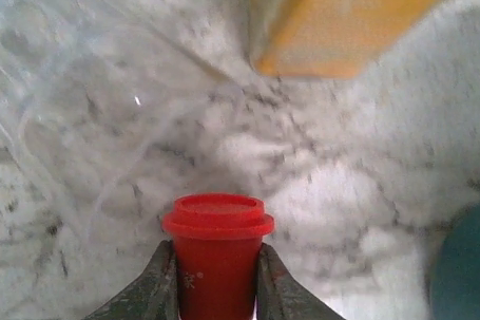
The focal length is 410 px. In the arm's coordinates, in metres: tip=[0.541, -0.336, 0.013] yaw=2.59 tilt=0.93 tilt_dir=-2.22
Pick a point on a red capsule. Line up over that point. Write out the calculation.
Red capsule: pixel (217, 275)
Going straight down, the gripper lands at: (210, 251)
Error right in the image ≈ 0.000 m
Error up in the image ≈ -0.004 m
Image right, in the arm's axes = (cos(yaw), sin(yaw)) = (cos(2.59), sin(2.59)) = (-0.852, 0.524)
Image up, in the arm's axes = (-sin(yaw), cos(yaw)) = (-0.524, -0.852)
Move = error right · image right + error up · image up = 0.000 · (-0.852, 0.524) + (-0.004) · (-0.524, -0.852) = (0.002, 0.003) m
Target = tip + move = (0.541, -0.336) + (0.002, 0.003) = (0.543, -0.333) m
Distance to move = √(0.002² + 0.003²) = 0.004 m
Lined up before the move (within 0.02 m)? 0.004 < 0.02, so yes
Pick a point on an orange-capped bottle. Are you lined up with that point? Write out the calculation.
Orange-capped bottle: pixel (364, 1)
Going straight down, the gripper lands at: (210, 251)
Error right in the image ≈ 0.033 m
Error up in the image ≈ 0.063 m
Image right, in the arm's axes = (cos(yaw), sin(yaw)) = (cos(2.59), sin(2.59)) = (-0.852, 0.524)
Image up, in the arm's axes = (-sin(yaw), cos(yaw)) = (-0.524, -0.852)
Move = error right · image right + error up · image up = 0.033 · (-0.852, 0.524) + 0.063 · (-0.524, -0.852) = (-0.061, -0.036) m
Target = tip + move = (0.541, -0.336) + (-0.061, -0.036) = (0.480, -0.372) m
Distance to move = √((-0.061)² + (-0.036)²) = 0.071 m
Lined up (within 0.02 m)? 0.071 ≥ 0.02, so no
